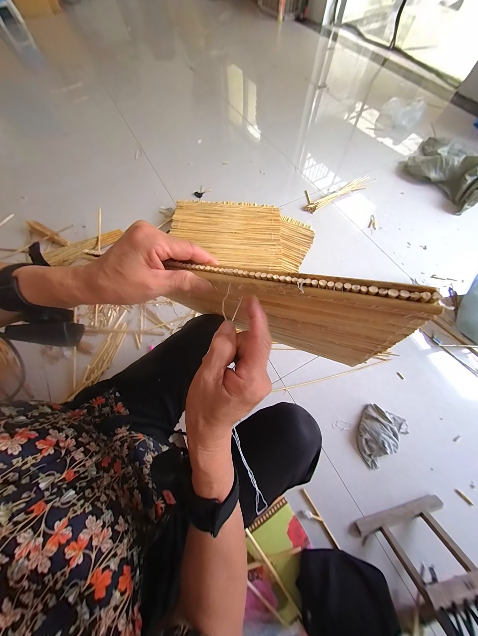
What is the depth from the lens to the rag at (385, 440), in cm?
73.3
